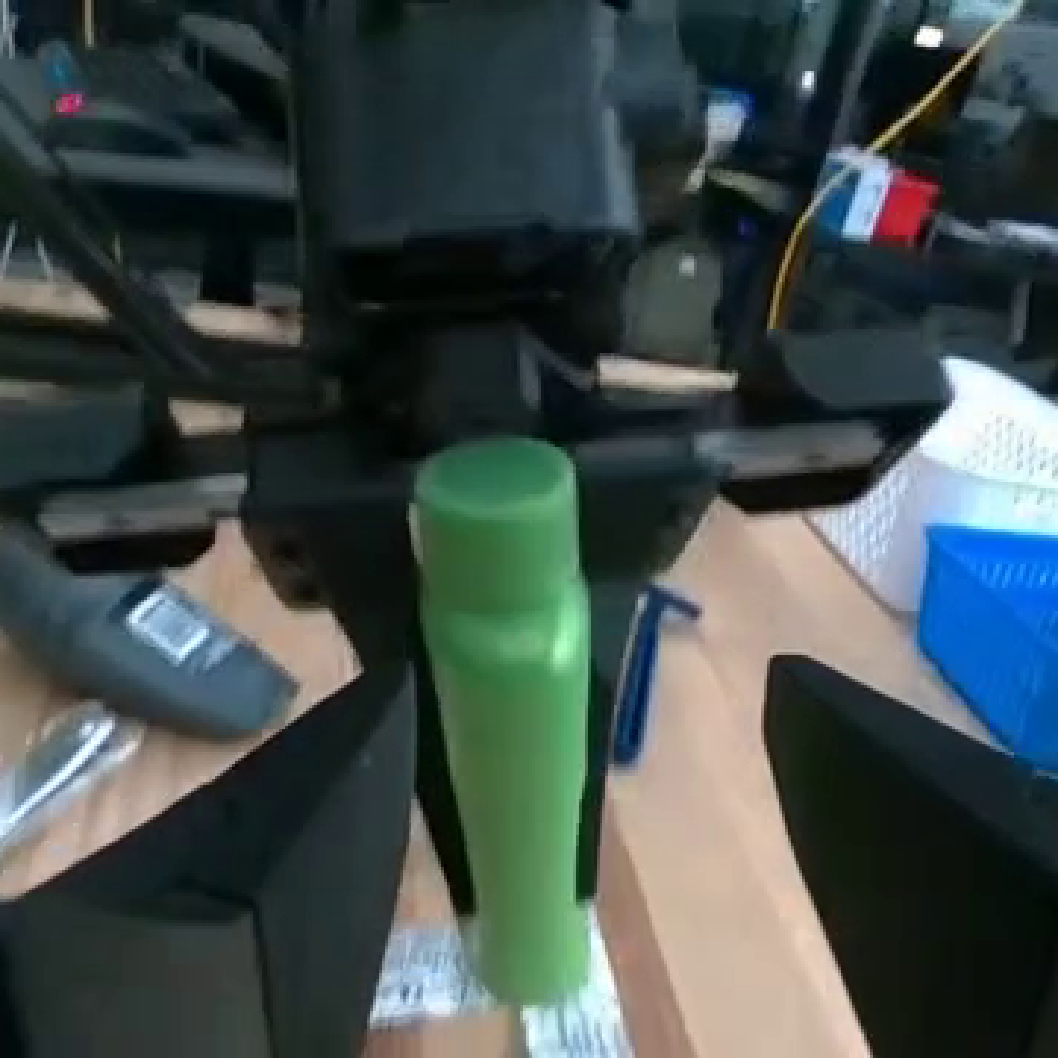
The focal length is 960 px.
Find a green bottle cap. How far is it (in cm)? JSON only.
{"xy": [501, 533], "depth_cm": 12.5}
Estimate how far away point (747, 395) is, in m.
0.183
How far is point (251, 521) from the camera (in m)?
0.164
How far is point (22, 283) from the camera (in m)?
0.650
